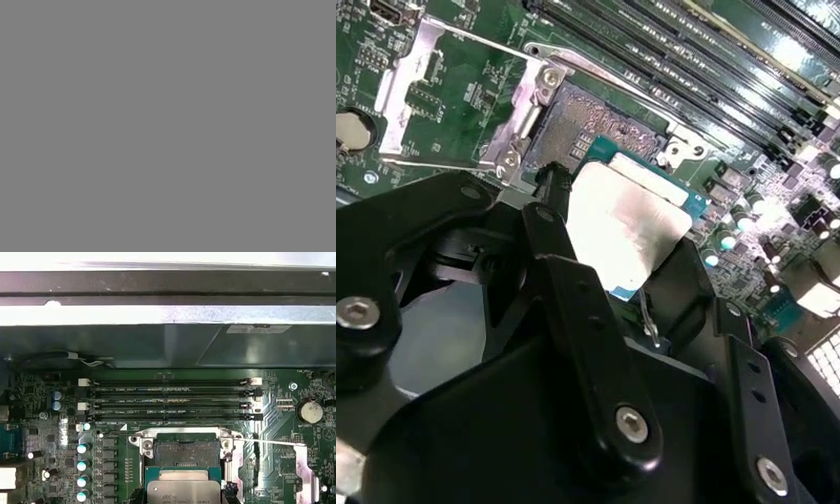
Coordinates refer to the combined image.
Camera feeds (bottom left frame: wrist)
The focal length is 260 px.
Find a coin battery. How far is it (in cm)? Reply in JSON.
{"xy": [310, 411], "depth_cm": 23.3}
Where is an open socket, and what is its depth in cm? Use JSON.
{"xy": [182, 450], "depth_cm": 23.3}
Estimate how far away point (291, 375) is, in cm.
24.0
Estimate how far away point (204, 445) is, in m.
0.233
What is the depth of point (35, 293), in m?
0.087
